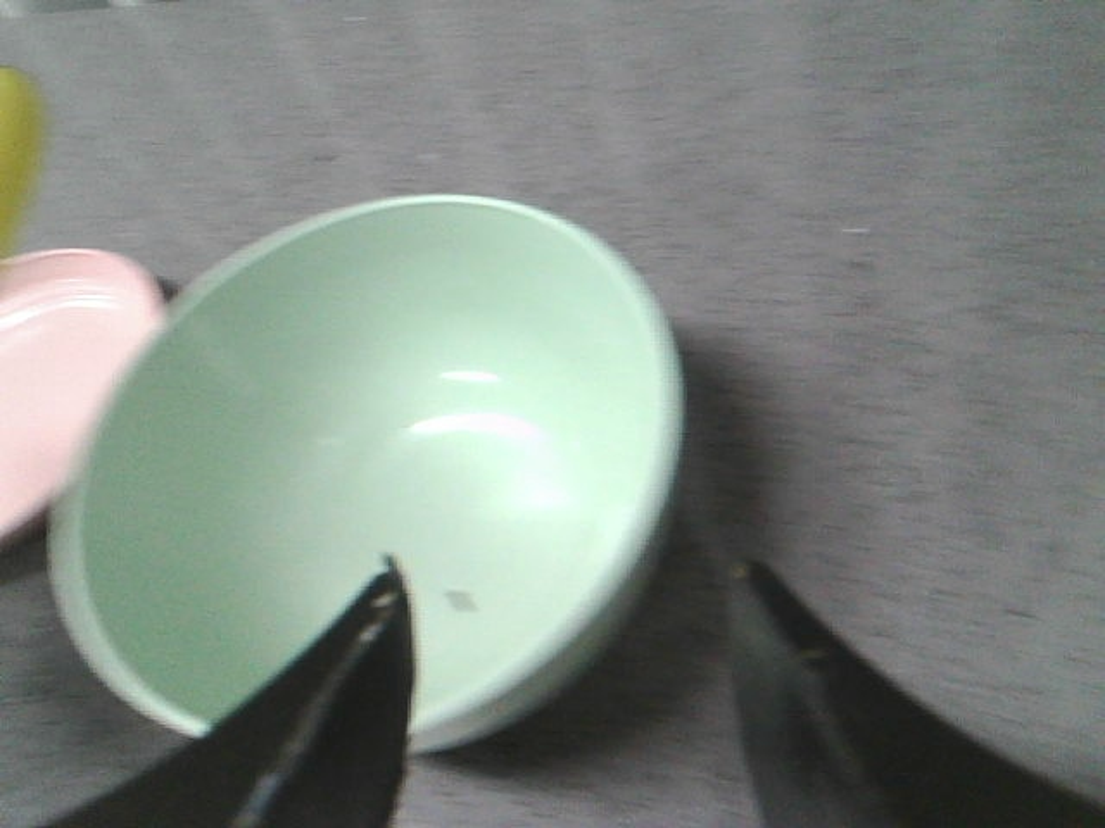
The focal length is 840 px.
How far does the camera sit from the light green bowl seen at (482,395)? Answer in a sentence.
The z-distance from the camera to the light green bowl seen at (482,395) is 34.6cm.
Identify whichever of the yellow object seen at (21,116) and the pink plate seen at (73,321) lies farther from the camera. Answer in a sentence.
Looking at the yellow object seen at (21,116) and the pink plate seen at (73,321), the one further back is the pink plate.
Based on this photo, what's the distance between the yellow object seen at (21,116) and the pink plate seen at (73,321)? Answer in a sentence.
The segment joining the yellow object seen at (21,116) and the pink plate seen at (73,321) has a length of 24.6cm.
